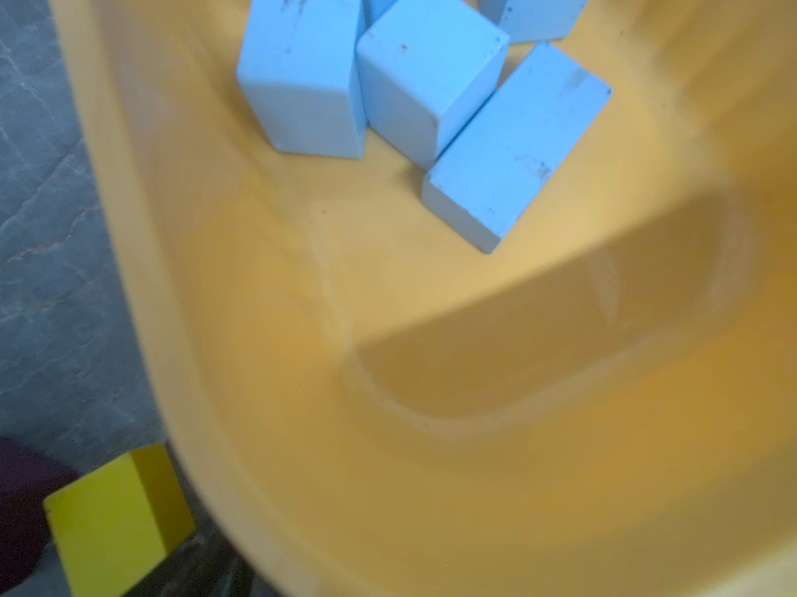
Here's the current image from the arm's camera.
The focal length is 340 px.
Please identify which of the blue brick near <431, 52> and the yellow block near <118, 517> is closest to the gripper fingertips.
the yellow block
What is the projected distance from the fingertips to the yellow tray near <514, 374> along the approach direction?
approx. 2.0 cm
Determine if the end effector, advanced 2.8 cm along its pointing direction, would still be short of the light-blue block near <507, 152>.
yes
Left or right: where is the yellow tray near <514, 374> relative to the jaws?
right
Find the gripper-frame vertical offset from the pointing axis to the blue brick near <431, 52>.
10.3 cm up
